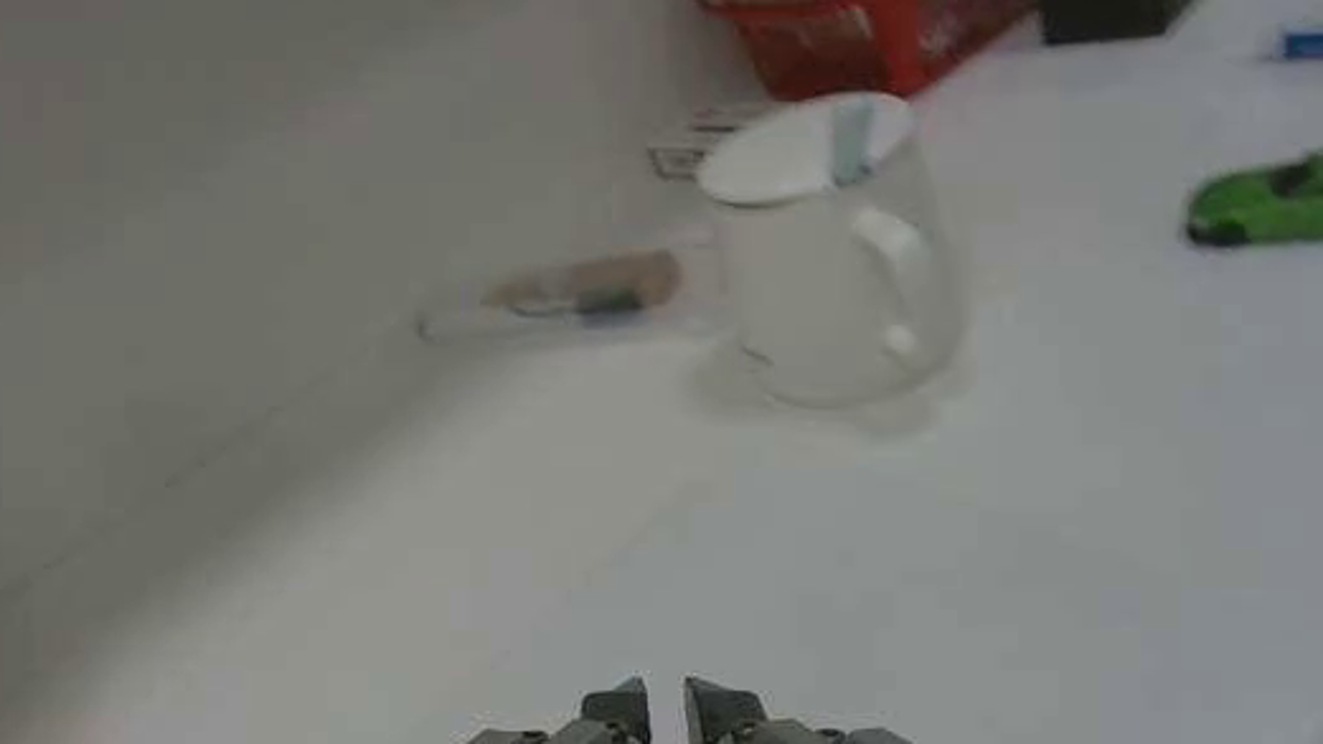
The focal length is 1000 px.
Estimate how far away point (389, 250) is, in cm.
60.6
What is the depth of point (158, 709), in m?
0.404
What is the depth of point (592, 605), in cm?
35.5
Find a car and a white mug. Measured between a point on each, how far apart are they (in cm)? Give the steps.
Car: at (1303, 194), depth ~ 37.3 cm
White mug: at (829, 247), depth ~ 36.0 cm
Gap in the image plane ~ 18.4 cm
Depth gap = 37.3 - 36.0 = 1.3 cm
Straight-line distance = sqrt(gap in the image plane**2 + depth gap**2) = sqrt(18.4**2 + 1.3**2) = 18.4 cm
